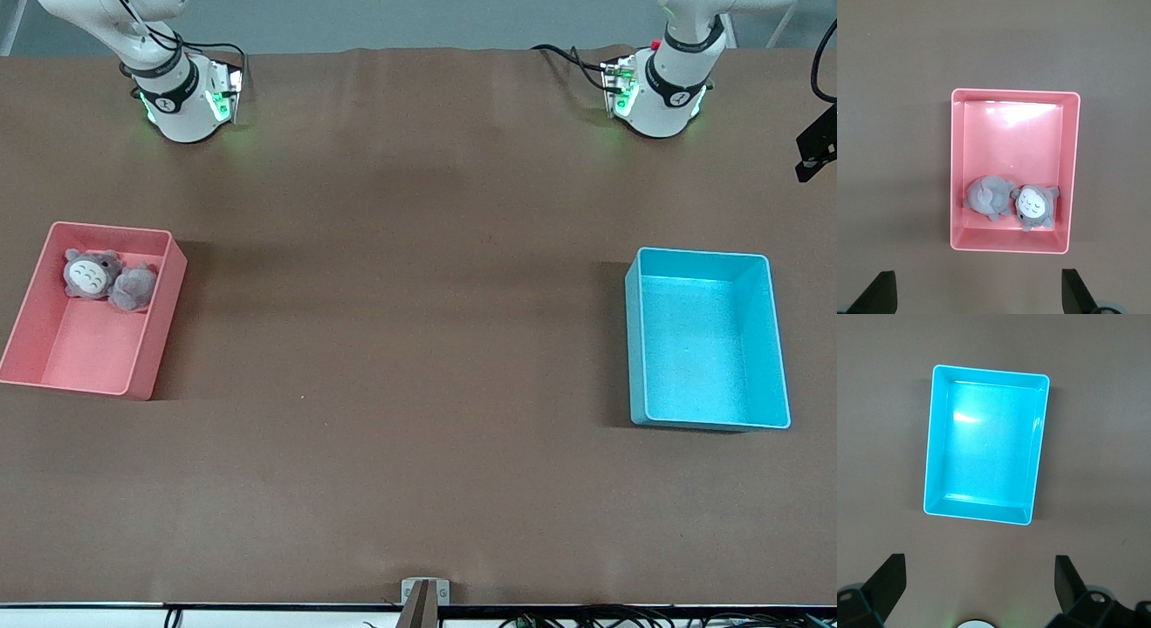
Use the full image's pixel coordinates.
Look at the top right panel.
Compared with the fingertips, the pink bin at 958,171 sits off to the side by 6.9 cm to the left.
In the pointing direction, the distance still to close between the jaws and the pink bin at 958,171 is 44.3 cm.
